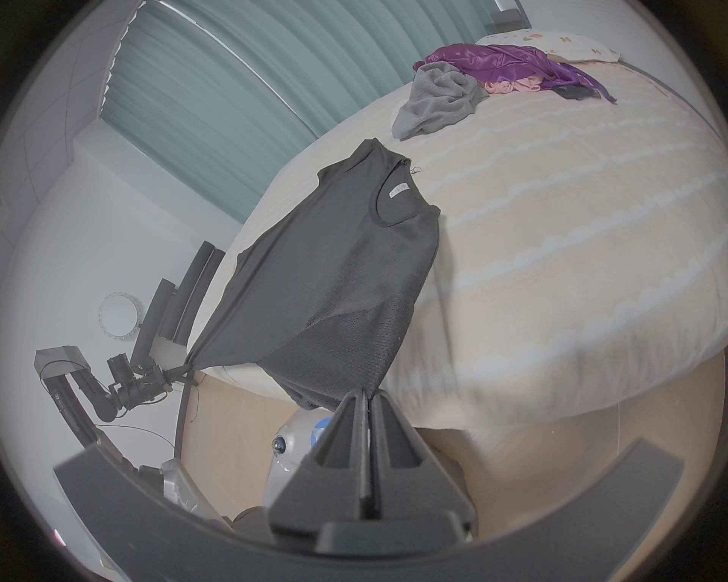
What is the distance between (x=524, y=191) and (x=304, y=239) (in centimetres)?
34.5

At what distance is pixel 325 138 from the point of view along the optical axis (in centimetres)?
96.7

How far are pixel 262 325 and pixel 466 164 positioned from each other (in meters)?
0.399

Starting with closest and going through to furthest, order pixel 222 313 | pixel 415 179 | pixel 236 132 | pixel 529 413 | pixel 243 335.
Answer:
1. pixel 529 413
2. pixel 415 179
3. pixel 243 335
4. pixel 222 313
5. pixel 236 132

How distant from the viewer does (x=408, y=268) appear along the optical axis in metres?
0.182

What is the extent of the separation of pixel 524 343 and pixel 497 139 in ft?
0.957

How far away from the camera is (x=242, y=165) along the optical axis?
62.23 inches

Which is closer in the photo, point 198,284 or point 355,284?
point 355,284

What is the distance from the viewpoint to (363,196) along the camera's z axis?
0.983ft

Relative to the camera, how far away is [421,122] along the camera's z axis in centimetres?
29.8

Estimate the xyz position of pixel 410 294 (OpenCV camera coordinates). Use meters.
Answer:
(0.039, 0.003, 0.165)

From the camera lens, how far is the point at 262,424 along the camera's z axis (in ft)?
2.855

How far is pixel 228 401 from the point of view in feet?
3.825

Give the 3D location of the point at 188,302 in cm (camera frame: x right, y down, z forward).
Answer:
(-188.1, 11.9, 166.8)

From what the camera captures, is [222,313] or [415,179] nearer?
[415,179]

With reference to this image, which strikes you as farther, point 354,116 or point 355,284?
point 354,116

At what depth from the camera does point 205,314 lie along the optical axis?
0.660 meters

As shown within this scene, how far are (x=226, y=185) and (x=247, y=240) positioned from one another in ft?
5.956

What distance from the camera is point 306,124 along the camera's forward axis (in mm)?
1253

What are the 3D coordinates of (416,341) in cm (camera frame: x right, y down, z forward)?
(4.6, 4.4, 16.5)

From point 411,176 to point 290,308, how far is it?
26.8 cm

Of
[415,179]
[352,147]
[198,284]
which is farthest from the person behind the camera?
[198,284]

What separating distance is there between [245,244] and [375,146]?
0.622 meters
